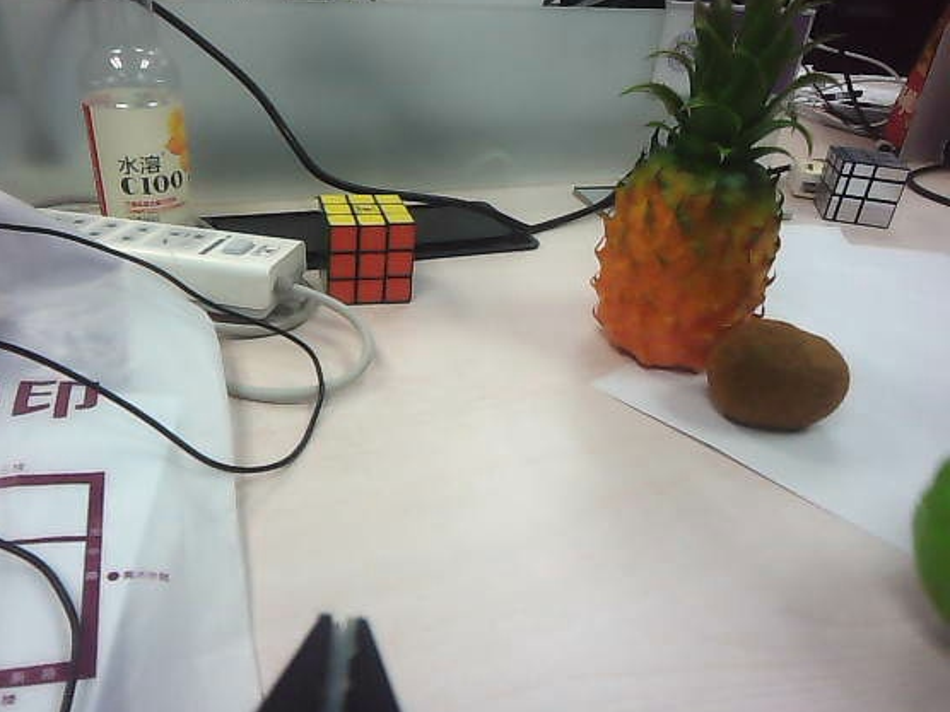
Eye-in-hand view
The fuzzy brown oval kiwi at <779, 371>: how far in front of the fingers, along the direction the hand points? Use cm. No need to be exact. Leave out the unit. Answer: 27
Moving forward 10 cm along where it's aimed, does the hand stay short of the orange-yellow pineapple at <686, 260>? Answer: Yes
Side offset from my fingertips to the fuzzy brown oval kiwi at <779, 371>? Use cm. No need to be exact. Leave out the unit. Count right as positive. Answer: +19
